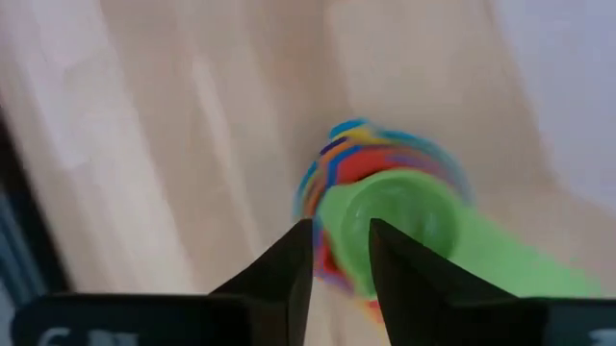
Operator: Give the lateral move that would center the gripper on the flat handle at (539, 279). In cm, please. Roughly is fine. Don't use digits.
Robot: thirteen centimetres right
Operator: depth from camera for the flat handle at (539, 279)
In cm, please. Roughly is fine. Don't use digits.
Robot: nineteen centimetres
